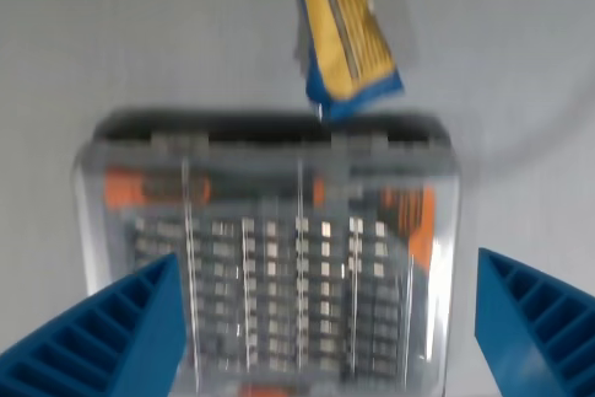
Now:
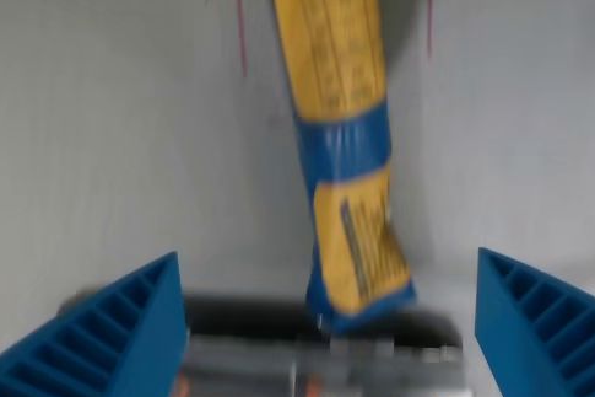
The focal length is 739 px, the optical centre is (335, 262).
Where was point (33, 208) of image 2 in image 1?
[63, 36]
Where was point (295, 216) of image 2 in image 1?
[290, 27]
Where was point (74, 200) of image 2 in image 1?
[97, 26]
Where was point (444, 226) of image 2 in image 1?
[424, 27]
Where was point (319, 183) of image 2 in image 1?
out of view
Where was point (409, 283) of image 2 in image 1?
[395, 72]
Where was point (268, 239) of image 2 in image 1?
[268, 51]
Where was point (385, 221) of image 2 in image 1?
[368, 8]
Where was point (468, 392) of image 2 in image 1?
[455, 176]
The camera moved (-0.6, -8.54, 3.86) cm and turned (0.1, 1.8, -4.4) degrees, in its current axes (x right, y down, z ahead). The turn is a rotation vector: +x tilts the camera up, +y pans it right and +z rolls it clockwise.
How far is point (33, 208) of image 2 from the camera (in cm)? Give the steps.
Same point in image 1: (63, 36)
Lens distortion: small
Corrected for the turn = (63, 36) rotated by (-0.1, -1.8, 4.4) degrees = (55, 13)
Parallax in y = 13 − 208 = -195 px
Pixels from centre = 13 − 262 = -249 px
Depth = (focal length × move down − pixels from centre × move ahead) / parallax = (739 × (-8.54) − (-249) × 3.86) / (-195) = (-6311.06 − (-961.14)) / (-195) = -5349.92 / (-195) = 27.4 cm
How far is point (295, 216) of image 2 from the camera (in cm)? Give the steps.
Same point in image 1: (290, 27)
Lens distortion: small
Corrected for the turn = (290, 27) rotated by (-0.1, -1.8, 4.4) degrees = (285, 24)
Parallax in y = 24 − 216 = -192 px
Pixels from centre = 24 − 262 = -238 px
Depth = (focal length × move down − pixels from centre × move ahead) / parallax = (739 × (-8.54) − (-238) × 3.86) / (-192) = (-6311.06 − (-918.68)) / (-192) = -5392.38 / (-192) = 28.1 cm
